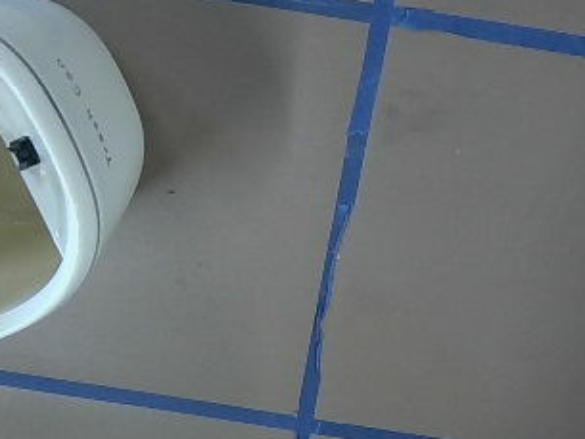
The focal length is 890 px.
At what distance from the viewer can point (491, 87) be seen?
440 mm

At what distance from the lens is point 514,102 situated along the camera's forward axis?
1.449 ft

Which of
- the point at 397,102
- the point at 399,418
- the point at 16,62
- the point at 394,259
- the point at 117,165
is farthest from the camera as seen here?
the point at 399,418

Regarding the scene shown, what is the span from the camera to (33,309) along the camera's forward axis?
1.148 feet

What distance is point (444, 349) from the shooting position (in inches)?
19.38

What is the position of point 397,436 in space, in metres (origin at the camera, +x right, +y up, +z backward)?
(0.061, -0.125, -0.513)

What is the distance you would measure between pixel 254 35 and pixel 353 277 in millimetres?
140

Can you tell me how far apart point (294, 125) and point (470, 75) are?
92 millimetres

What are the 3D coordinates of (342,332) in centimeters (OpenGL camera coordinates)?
(2.8, -6.3, -49.2)

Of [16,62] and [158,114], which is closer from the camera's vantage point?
[16,62]

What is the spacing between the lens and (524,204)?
460 mm

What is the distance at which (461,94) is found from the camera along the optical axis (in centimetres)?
44.2

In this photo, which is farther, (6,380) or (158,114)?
(6,380)

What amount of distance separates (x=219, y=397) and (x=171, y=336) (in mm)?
46

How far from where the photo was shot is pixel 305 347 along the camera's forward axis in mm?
497

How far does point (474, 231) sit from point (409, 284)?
0.151ft

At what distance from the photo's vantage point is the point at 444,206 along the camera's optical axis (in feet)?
1.52

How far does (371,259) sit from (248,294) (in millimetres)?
70

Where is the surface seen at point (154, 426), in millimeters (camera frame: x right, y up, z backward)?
(-80, -120, -521)

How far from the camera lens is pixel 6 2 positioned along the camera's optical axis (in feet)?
1.25

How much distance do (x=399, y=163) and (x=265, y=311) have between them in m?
0.11

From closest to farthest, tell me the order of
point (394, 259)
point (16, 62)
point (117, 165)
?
1. point (16, 62)
2. point (117, 165)
3. point (394, 259)

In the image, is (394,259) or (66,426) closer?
(394,259)
